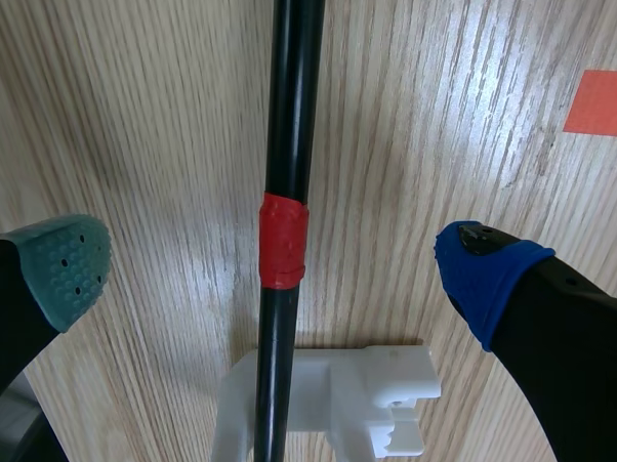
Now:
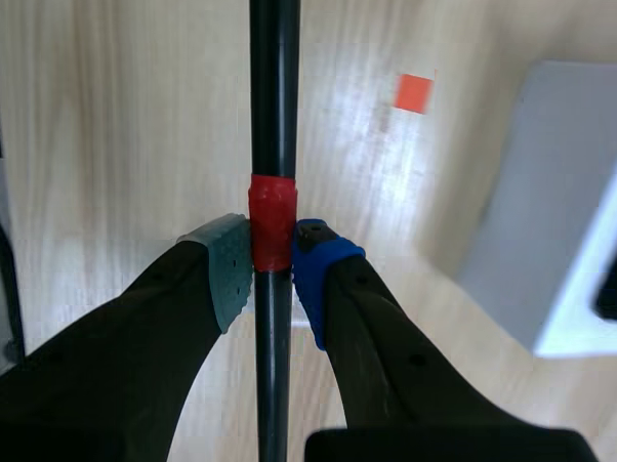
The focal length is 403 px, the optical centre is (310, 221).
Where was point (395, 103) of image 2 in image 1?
[566, 126]
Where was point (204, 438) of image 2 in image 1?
out of view
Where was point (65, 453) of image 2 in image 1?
on the gripper
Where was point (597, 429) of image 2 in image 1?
out of view
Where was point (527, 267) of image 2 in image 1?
out of view
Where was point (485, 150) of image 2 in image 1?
out of view
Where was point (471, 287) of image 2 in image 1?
out of view
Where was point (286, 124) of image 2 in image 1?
on the gripper
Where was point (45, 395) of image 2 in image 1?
on the gripper
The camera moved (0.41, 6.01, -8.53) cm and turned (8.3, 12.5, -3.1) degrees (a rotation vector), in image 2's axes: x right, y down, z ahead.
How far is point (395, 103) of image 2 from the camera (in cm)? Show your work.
Same point in image 1: (566, 126)
Lens distortion: small
Without the rotation = (566, 126) rotated by (-8.3, -12.5, 3.1) degrees = (455, 203)
Parallax in y = 203 - 103 = 100 px
Pixels from centre = 203 - 221 = -18 px
Depth = (focal length · move down - pixels from centre · move ahead) / parallax = (403 · 6.01 - (-18) · (-8.53)) / 100 = (2422.03 - 153.54) / 100 = 2268.49 / 100 = 22.7 cm
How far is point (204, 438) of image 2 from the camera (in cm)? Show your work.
Same point in image 1: out of view, so can't triangulate
Estimated depth ≈ 29.7 cm
